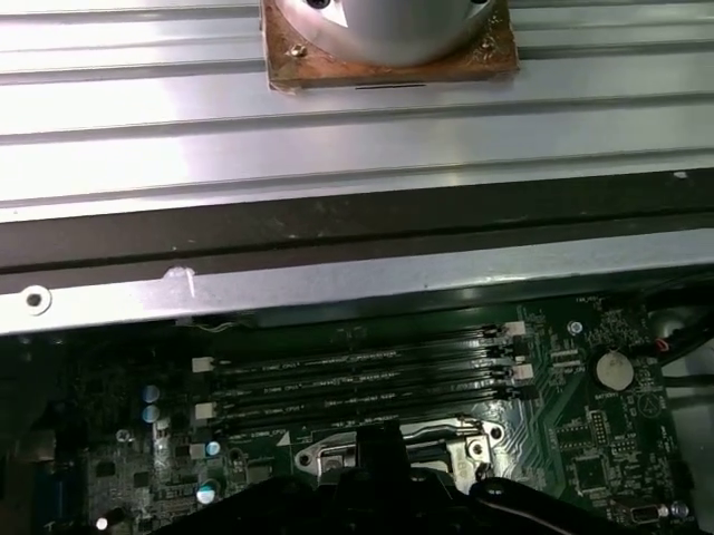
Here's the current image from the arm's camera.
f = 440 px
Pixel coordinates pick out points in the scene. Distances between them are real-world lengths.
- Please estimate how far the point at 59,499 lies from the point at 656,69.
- Roughly 41.9 centimetres.
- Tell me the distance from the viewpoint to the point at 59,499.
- I'd say 19.1 centimetres.
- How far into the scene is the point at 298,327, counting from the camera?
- The camera is 22.0 centimetres from the point at 298,327.
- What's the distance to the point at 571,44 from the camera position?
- Looks like 29.2 centimetres.
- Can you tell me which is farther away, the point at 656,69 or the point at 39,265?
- I'd go with the point at 656,69.
